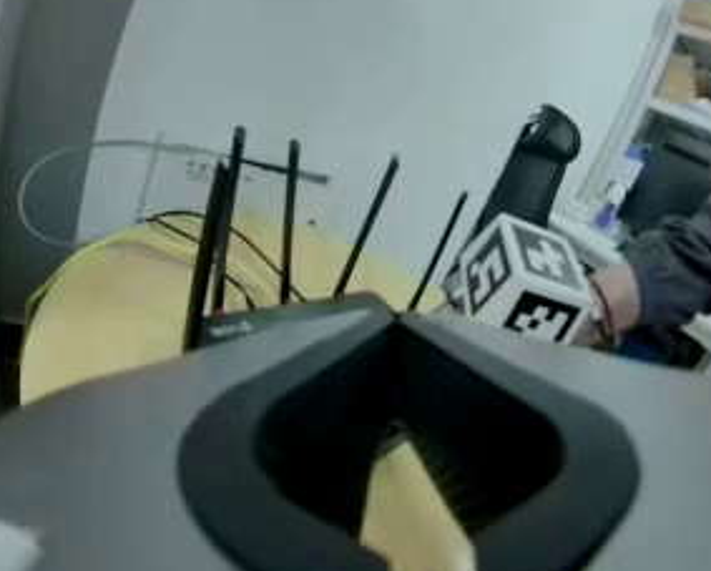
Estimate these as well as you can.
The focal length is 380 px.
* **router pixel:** column 249, row 323
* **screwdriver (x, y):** not found
